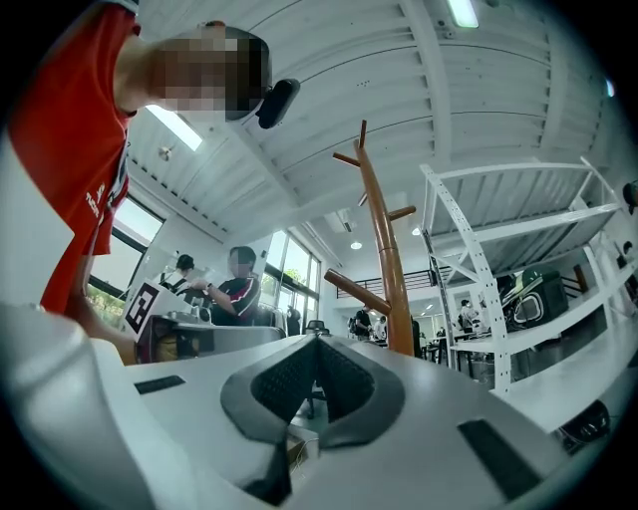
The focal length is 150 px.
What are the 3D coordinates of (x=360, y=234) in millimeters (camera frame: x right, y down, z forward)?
(1472, -821, 5414)

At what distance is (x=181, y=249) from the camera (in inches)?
88.28

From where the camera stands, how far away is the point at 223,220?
2.72m

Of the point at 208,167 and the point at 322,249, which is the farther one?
the point at 322,249

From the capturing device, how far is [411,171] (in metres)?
1.47

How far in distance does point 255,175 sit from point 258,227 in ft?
2.90

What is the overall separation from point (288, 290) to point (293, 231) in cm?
202.7

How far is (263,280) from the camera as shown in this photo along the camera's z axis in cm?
401.7

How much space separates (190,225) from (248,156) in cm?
211.2

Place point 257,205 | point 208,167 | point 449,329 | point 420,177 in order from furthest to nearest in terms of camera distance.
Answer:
point 257,205 > point 208,167 > point 420,177 > point 449,329

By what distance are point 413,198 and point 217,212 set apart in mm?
4120

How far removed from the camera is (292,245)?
5291 mm

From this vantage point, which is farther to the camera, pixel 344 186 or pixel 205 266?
pixel 205 266

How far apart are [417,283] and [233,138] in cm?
678.4

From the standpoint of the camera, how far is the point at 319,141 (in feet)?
4.84

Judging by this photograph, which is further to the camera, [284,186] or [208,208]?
[208,208]

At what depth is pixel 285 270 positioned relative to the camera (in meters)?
4.73

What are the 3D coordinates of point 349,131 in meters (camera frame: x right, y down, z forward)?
(0.316, -1.364, 1.353)

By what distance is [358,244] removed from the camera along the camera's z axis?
5.86 meters

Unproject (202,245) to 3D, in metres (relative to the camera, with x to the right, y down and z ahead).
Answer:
(-2.406, -0.232, 2.630)

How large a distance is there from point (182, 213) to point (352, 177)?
307.4 centimetres

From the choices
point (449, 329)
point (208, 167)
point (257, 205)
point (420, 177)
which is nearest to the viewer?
point (449, 329)

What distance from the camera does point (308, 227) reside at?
509.8 centimetres
